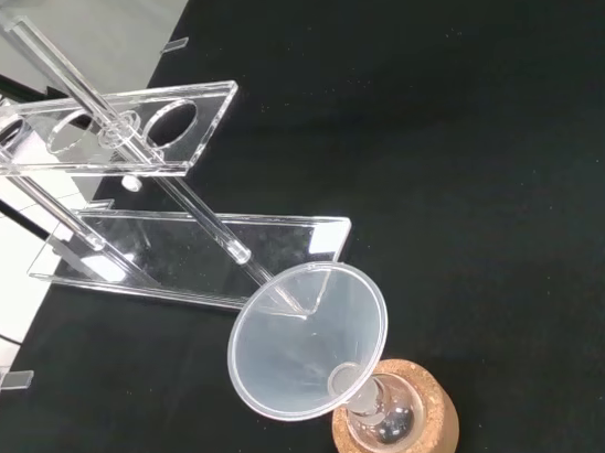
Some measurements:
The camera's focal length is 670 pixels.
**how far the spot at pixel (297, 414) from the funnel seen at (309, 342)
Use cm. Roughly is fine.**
7

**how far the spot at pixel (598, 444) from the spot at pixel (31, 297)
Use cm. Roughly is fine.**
160

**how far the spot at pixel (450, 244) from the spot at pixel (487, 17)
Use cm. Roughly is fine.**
27

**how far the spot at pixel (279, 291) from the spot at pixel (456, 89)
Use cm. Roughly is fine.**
33

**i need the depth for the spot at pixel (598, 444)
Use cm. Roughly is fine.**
40

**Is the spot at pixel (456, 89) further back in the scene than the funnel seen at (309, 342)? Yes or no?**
Yes

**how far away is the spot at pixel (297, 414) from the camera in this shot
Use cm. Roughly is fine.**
34

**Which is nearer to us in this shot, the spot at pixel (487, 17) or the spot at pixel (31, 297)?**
spot at pixel (487, 17)

